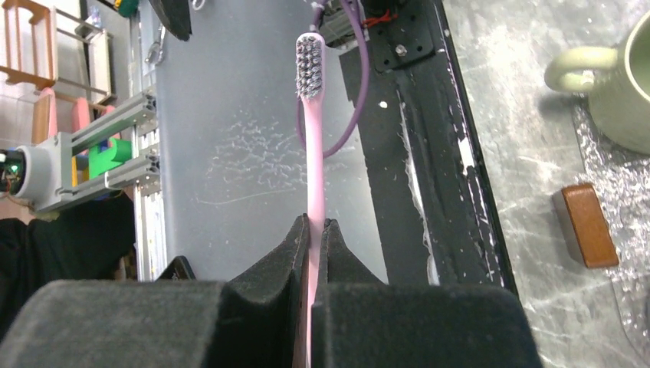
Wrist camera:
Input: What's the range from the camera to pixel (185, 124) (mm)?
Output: 570 mm
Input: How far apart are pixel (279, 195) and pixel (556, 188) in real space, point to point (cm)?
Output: 31.9 cm
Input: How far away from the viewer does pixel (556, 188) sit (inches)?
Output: 12.1 in
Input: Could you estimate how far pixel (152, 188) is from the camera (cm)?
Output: 60.1 cm
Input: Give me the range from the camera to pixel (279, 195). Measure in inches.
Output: 18.0 in
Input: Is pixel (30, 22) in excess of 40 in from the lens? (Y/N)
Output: Y
